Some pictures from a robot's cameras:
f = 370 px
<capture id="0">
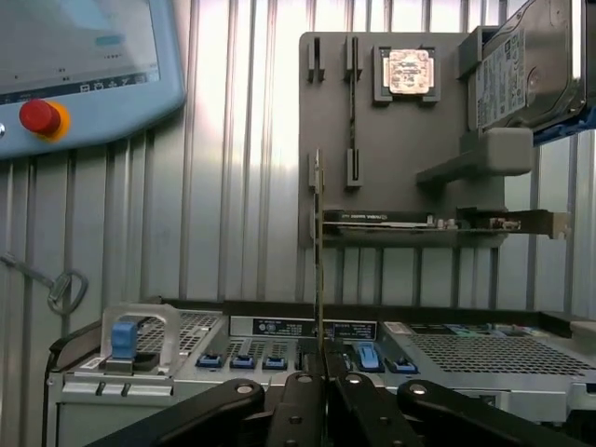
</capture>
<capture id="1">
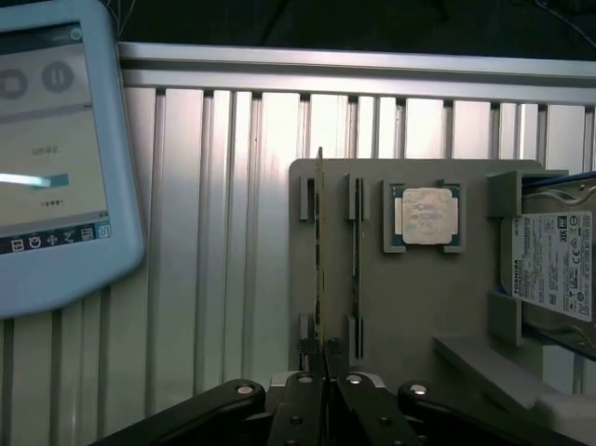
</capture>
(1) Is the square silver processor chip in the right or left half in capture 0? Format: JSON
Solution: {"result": "right"}
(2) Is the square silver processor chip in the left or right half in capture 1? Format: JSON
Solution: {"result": "right"}
